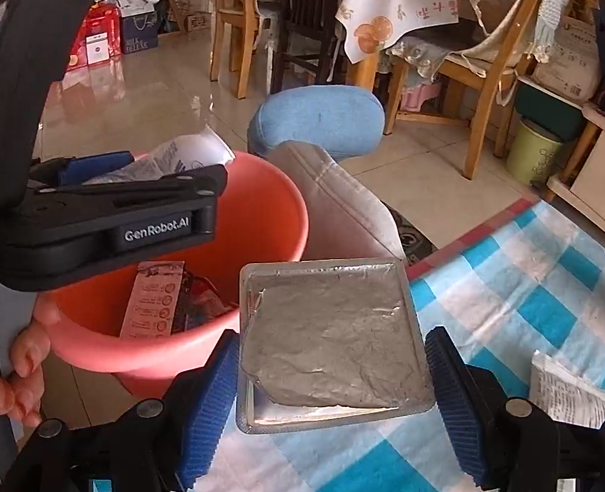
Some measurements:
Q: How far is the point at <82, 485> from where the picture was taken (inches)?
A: 2.2
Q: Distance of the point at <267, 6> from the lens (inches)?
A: 56.9
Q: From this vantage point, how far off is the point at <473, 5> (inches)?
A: 33.6
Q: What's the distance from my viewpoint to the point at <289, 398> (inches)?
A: 3.8
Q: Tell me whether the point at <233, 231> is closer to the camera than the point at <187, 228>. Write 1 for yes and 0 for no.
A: 0
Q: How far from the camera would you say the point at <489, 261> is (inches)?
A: 12.6
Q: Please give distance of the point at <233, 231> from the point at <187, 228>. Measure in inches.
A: 8.8
